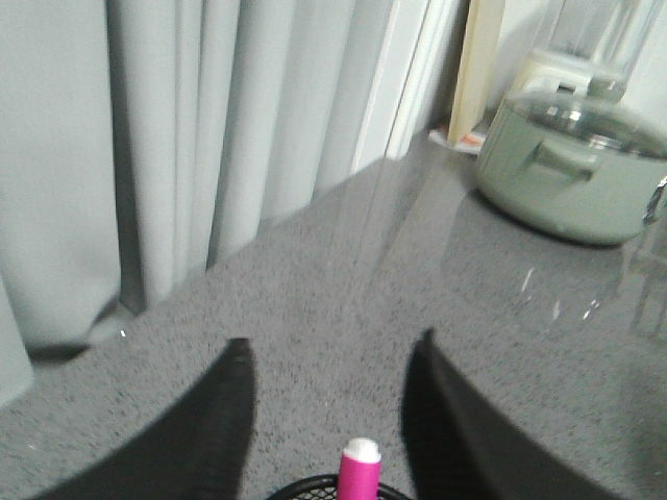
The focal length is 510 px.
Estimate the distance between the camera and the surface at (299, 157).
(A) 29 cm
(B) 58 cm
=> B
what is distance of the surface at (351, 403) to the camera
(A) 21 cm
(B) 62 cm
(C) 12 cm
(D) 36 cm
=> D
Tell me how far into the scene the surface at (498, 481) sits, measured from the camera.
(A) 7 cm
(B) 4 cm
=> A
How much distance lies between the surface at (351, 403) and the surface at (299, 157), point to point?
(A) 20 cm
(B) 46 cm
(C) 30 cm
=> C
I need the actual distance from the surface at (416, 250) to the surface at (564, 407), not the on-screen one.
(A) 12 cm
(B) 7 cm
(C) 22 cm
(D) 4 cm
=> C
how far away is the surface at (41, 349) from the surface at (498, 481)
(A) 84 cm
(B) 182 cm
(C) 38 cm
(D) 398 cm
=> C
